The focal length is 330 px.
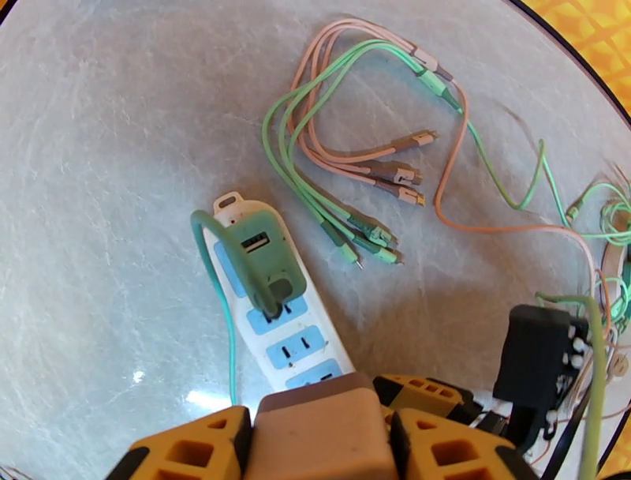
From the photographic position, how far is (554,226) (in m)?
0.251

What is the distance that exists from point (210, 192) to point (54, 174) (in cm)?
13.3

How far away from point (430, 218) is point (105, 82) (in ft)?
0.870

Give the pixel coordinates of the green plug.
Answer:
(264,264)

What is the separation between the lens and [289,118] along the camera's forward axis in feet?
0.672

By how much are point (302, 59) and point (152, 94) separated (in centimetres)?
10.9

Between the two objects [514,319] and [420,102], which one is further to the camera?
[420,102]

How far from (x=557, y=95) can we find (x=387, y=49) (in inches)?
8.33

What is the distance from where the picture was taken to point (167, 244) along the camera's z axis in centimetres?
20.0

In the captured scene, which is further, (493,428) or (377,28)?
(377,28)

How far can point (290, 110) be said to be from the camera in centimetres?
20.2

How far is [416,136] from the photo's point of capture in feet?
0.717

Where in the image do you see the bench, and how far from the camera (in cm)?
(95,158), 18.6 cm

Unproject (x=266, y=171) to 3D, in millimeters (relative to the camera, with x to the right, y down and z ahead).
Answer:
(-33, -52, 207)

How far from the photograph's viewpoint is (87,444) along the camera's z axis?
0.193 m

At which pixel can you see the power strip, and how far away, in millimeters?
(304, 347), 189 millimeters

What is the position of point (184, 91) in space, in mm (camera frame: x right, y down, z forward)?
(-91, -110, 194)

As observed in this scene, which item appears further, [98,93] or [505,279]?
[505,279]

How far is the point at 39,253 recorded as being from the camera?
0.181 meters

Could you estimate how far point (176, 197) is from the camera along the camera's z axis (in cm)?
19.9
